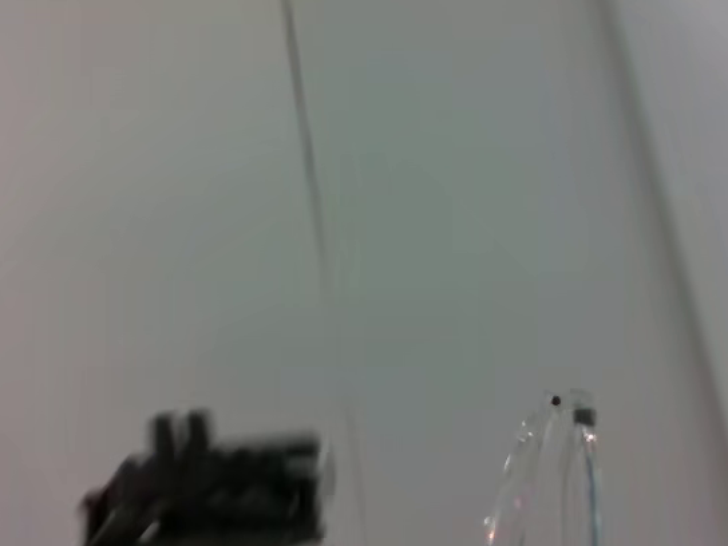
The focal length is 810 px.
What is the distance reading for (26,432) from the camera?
680 mm

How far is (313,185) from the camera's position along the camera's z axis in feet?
2.306

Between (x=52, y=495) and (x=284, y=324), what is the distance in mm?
231

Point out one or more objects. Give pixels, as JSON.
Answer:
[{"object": "clear glasses", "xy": [545, 502]}]

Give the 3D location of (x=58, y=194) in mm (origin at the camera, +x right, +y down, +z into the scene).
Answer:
(-264, -68, 708)

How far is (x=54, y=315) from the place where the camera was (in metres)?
0.693

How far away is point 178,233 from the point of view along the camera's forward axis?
2.293 feet

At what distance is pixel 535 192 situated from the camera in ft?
2.303

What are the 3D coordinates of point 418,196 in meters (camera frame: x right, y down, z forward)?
(0.047, -0.067, 0.701)

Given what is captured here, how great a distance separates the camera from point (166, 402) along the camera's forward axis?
26.69 inches

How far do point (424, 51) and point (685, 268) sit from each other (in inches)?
11.64

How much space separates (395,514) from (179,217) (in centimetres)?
30.8

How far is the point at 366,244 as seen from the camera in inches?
27.35

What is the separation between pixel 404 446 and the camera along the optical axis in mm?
669

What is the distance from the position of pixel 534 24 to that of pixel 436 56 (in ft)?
0.306
